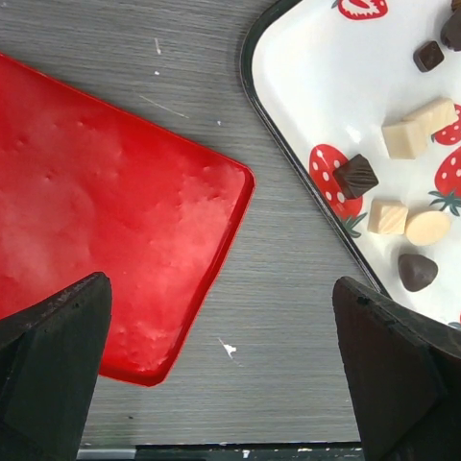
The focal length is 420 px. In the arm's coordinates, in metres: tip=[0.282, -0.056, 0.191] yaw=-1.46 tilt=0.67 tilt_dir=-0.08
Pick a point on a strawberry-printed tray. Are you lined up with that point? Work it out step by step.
Strawberry-printed tray: pixel (333, 79)
Spot straight below the gripper: (189, 207)
Gap right in the picture ≈ 0.107 m
Gap up in the picture ≈ 0.096 m
Picture right, in the arm's axes = (cos(yaw), sin(yaw)) = (cos(-1.46), sin(-1.46)) = (0.111, -0.994)
Picture up, in the arm's axes = (-sin(yaw), cos(yaw)) = (0.994, 0.111)
Move = gap right × picture right + gap up × picture up = 0.107 × (0.111, -0.994) + 0.096 × (0.994, 0.111) = (0.107, -0.096) m
Goal = tip + move = (0.282, -0.056) + (0.107, -0.096) = (0.389, -0.152) m
Length of the move = √(0.107² + (-0.096)²) = 0.144 m
Lined up (within 0.02 m)? 0.144 ≥ 0.02, so no
